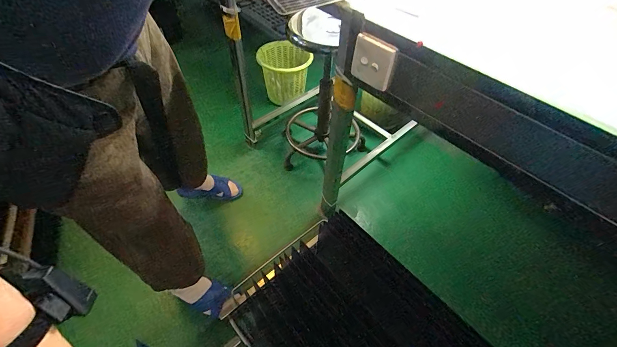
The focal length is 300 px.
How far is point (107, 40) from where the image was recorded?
26.7 centimetres

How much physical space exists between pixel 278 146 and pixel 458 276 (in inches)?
37.34

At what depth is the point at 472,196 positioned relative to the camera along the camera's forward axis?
1139 millimetres

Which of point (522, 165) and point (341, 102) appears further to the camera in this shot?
point (341, 102)

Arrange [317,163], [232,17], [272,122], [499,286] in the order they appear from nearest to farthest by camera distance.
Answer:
[232,17] → [499,286] → [317,163] → [272,122]

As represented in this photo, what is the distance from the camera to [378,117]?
142.7cm

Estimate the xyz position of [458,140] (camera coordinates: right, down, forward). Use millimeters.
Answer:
(275, -61, 558)

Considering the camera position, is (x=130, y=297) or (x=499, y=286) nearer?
(x=130, y=297)

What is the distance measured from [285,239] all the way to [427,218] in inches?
24.77

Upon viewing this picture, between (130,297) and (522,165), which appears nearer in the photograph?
(522,165)

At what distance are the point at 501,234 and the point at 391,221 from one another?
1.574 feet

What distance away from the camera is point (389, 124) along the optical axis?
54.29 inches

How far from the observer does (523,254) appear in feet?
3.29

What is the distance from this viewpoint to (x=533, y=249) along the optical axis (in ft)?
3.17

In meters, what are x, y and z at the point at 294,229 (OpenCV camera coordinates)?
(-0.055, 0.220, 1.199)

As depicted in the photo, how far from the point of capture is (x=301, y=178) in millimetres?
1344

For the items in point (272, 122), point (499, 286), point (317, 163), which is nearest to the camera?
point (499, 286)

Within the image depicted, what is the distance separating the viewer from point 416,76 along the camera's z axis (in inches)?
22.21

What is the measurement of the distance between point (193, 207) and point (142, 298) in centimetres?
34.5

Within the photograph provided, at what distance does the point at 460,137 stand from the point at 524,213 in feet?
1.97

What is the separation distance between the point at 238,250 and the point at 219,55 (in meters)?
0.88

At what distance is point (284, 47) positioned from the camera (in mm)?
1635

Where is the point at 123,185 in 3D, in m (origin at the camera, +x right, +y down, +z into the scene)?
(-0.298, 0.019, 0.490)
